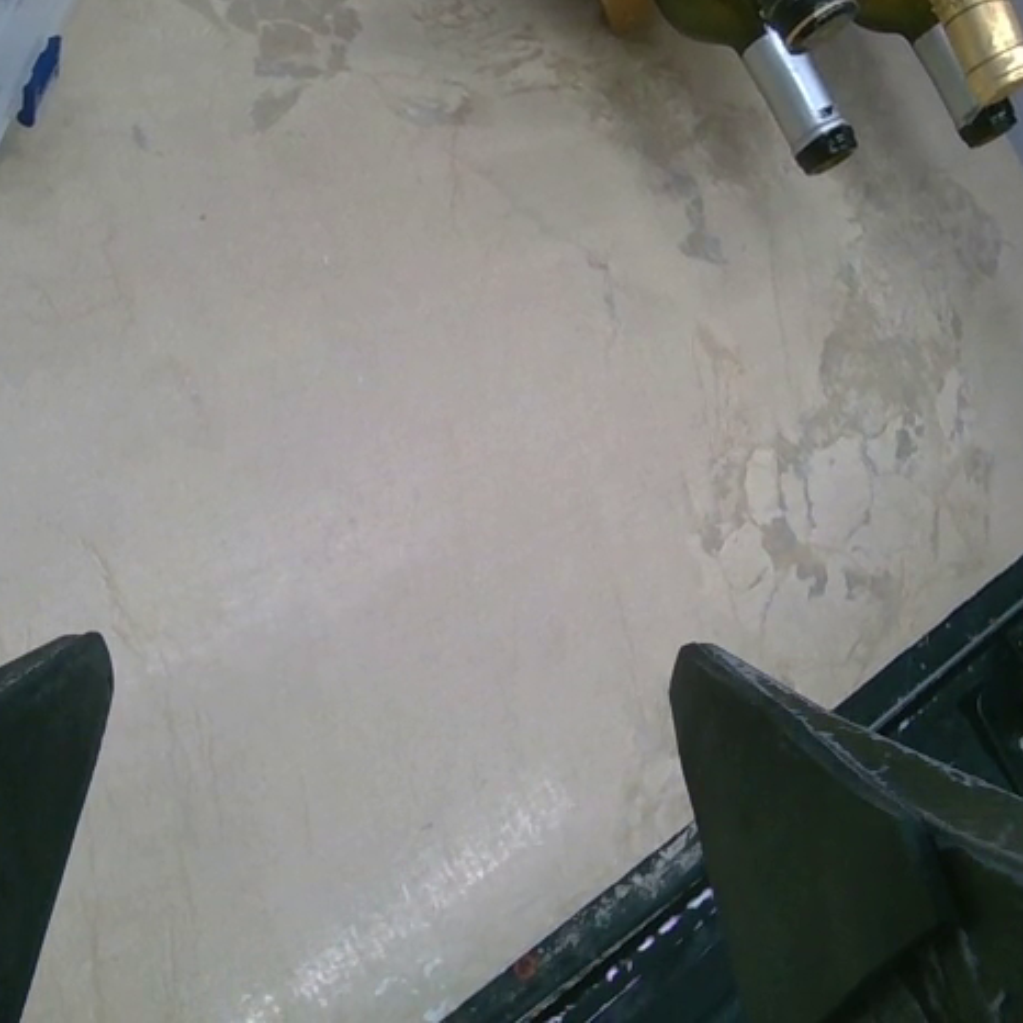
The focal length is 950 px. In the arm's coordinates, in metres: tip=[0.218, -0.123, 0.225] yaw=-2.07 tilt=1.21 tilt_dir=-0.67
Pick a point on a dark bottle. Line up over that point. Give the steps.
Dark bottle: at (815, 14)
Where the gripper would land: (161, 749)
Error right in the image ≈ 0.191 m
Error up in the image ≈ 0.265 m
Image right, in the arm's axes = (cos(yaw), sin(yaw)) = (cos(-2.07), sin(-2.07)) = (-0.479, -0.878)
Image up, in the arm's axes = (-sin(yaw), cos(yaw)) = (0.878, -0.479)
Move = error right × image right + error up × image up = 0.191 × (-0.479, -0.878) + 0.265 × (0.878, -0.479) = (0.141, -0.295) m
Goal = tip + move = (0.218, -0.123) + (0.141, -0.295) = (0.359, -0.418) m
Distance to move = √(0.141² + (-0.295)²) = 0.327 m
Lined up before moving (within 0.02 m)? 0.327 ≥ 0.02, so no
